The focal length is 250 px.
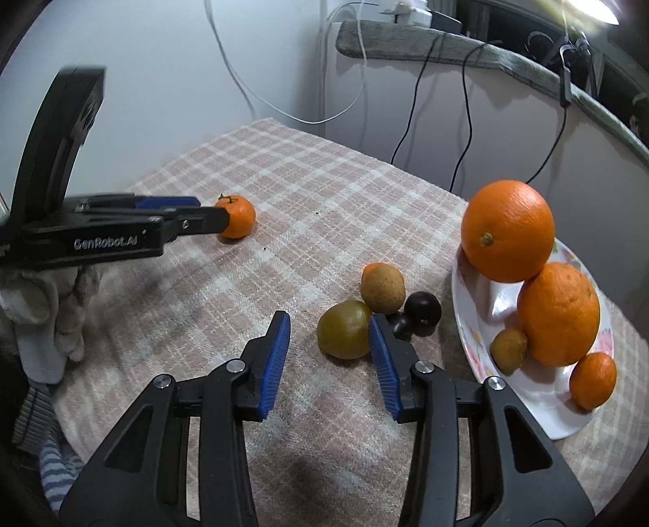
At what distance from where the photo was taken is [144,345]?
130mm

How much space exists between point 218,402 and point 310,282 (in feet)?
0.40

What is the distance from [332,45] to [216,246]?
46.7 centimetres

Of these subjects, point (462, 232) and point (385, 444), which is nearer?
point (385, 444)

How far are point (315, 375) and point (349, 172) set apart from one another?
21.2 cm

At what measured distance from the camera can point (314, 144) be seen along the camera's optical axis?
12.49 inches

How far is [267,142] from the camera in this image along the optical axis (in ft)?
1.06

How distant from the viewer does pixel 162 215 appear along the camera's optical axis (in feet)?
0.39

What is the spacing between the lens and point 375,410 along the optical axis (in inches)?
4.62

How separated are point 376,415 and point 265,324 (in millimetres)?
88

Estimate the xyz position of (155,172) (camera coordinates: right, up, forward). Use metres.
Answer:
(-0.249, 0.122, 0.286)

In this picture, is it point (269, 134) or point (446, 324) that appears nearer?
point (446, 324)

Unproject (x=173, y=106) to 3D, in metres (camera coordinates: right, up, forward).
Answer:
(-0.224, 0.219, 0.264)

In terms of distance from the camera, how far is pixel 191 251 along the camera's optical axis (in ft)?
0.62

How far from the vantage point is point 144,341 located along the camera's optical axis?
133 mm

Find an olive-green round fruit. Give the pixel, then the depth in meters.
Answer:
(345, 329), 0.125 meters

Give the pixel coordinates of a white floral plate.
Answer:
[527,389]

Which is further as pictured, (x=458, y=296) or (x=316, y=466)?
(x=458, y=296)

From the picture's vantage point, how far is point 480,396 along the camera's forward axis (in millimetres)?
61
